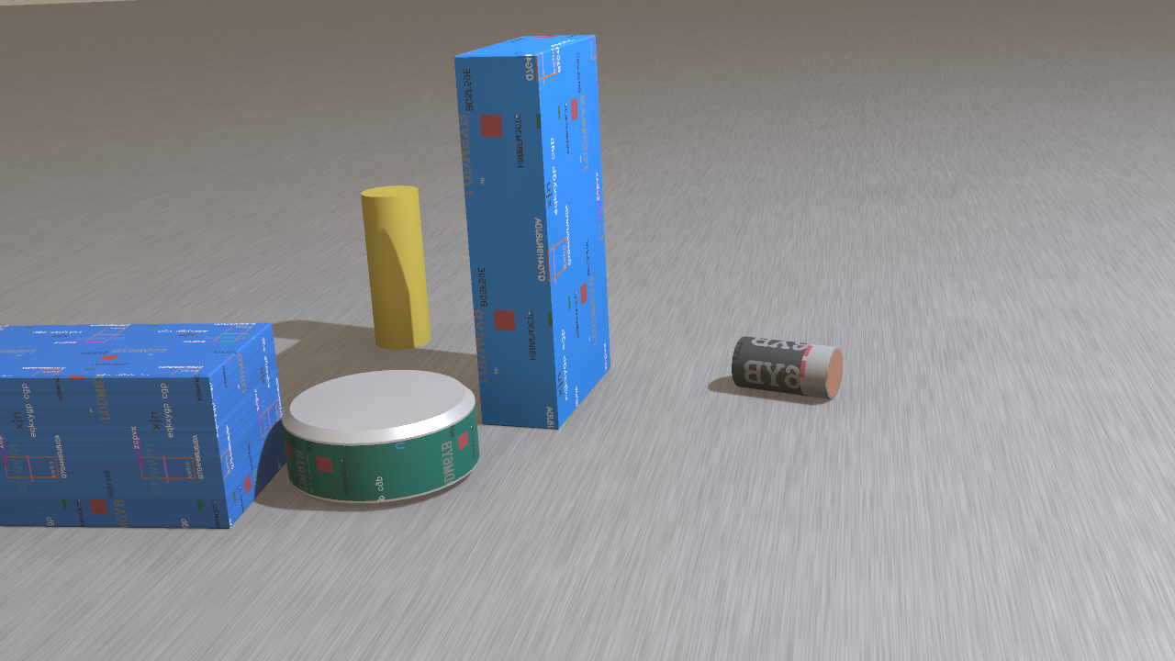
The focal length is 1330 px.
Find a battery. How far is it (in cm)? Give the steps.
Pixel: (788, 367)
Edges: (733, 360), (842, 374)
Apparent size = √((842 - 733)² + (374 - 360)²) = 110 px
Real size ≈ 5.4 cm
Distance = focal length · real size / apparent size = 1330 · 5.4 / 110 = 65.3 cm
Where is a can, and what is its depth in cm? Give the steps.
Pixel: (381, 438)
Edges: (285, 448), (477, 429)
Apparent size = √((477 - 285)² + (448 - 429)²) = 193 px
Real size ≈ 8.2 cm
Distance = focal length · real size / apparent size = 1330 · 8.2 / 193 = 56.5 cm
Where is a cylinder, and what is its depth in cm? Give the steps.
Pixel: (396, 266)
Edges: (388, 187), (403, 348)
Apparent size = √((403 - 388)² + (348 - 187)²) = 162 px
Real size ≈ 9.3 cm
Distance = focal length · real size / apparent size = 1330 · 9.3 / 162 = 76.4 cm
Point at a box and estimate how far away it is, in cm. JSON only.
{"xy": [534, 225], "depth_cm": 60.6}
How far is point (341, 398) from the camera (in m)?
0.588
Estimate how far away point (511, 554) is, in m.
0.512
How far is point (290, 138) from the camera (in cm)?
157.9
